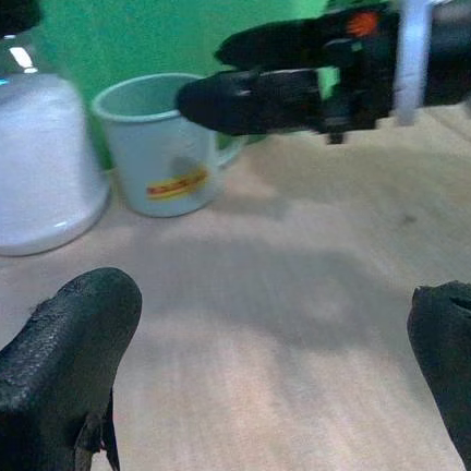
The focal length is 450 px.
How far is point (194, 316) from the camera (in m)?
0.26
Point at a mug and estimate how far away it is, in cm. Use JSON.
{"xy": [169, 160], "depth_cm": 29.6}
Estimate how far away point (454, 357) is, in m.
0.08
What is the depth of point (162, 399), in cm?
21.6
